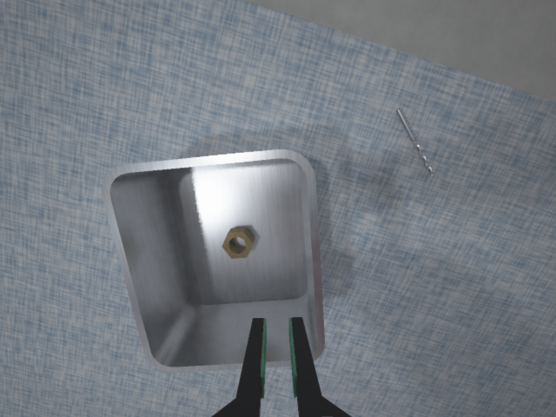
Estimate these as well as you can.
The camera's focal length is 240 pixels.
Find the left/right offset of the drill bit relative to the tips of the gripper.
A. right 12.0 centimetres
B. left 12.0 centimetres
A.
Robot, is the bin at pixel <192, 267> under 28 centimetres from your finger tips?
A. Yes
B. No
A.
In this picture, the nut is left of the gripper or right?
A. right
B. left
B.
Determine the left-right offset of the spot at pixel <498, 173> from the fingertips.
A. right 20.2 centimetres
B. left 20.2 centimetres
A.
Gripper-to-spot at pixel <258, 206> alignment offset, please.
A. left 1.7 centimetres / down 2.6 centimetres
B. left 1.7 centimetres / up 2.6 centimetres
B.
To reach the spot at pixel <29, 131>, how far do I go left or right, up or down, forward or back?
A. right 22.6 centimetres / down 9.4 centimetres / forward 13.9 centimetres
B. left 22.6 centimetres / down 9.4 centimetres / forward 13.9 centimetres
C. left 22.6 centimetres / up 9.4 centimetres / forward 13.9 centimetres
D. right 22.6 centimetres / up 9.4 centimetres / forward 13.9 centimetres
C.
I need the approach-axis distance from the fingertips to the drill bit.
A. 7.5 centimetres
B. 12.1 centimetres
B.
